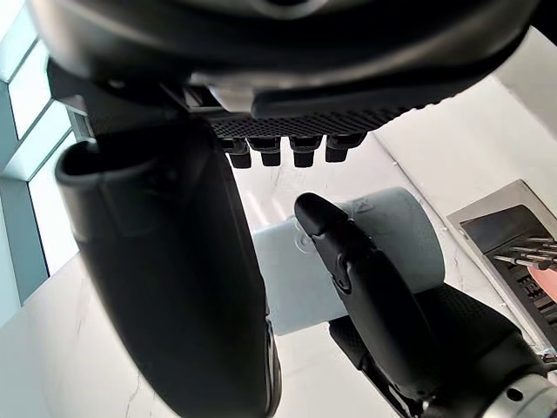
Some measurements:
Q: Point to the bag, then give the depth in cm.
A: I can't see the bag here.
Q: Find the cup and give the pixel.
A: [383, 236]
